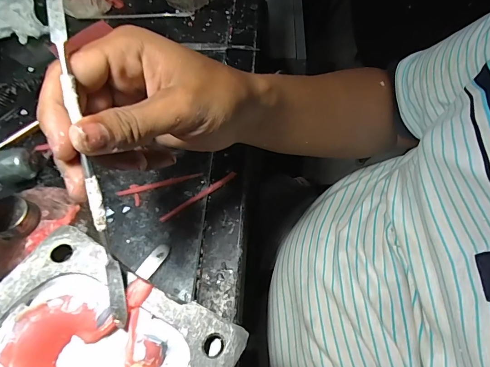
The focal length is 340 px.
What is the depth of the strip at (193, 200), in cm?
32.1
